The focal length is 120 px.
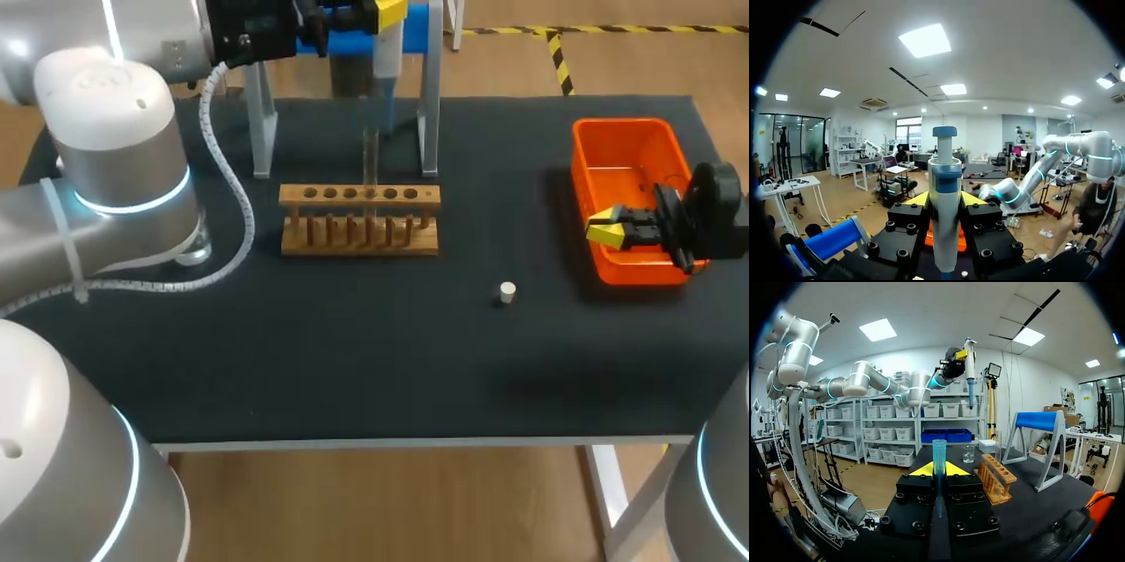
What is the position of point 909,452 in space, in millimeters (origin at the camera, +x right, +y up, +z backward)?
(-569, -629, -2204)

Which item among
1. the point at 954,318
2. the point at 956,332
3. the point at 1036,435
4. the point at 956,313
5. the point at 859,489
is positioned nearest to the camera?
the point at 859,489

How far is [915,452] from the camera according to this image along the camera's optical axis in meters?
2.10

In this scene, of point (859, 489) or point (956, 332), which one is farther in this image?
point (956, 332)

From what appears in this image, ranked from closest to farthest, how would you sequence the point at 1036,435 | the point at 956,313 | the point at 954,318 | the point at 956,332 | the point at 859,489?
the point at 859,489
the point at 956,313
the point at 954,318
the point at 956,332
the point at 1036,435

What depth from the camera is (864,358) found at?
2584 millimetres

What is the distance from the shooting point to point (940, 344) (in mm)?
2485

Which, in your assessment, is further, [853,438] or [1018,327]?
[853,438]

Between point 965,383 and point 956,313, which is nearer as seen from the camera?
point 956,313

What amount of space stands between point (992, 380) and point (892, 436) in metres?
2.11

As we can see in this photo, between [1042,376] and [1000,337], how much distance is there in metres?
1.91

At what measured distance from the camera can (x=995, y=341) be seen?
7.121ft

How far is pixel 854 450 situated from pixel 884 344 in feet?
8.73

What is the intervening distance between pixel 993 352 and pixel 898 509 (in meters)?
3.31

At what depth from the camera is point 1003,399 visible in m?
2.58

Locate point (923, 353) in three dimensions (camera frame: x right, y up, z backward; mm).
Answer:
(-409, 1521, -2578)

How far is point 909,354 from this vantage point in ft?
8.47

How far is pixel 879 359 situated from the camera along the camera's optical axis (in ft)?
8.49

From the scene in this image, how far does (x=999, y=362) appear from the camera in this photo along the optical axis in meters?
2.57

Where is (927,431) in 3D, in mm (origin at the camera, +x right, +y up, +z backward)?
(-272, -266, -2485)

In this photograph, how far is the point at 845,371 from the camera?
8.443 feet

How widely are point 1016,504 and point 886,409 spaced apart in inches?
90.44

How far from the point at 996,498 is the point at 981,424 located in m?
2.34
